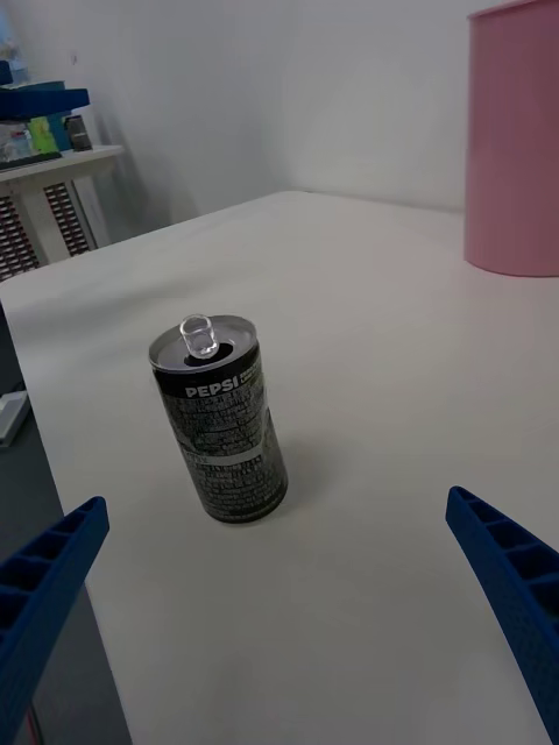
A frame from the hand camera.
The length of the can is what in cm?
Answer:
11.3 centimeters
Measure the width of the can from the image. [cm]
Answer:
4.7 centimeters
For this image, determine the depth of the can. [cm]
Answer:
20.8 centimeters
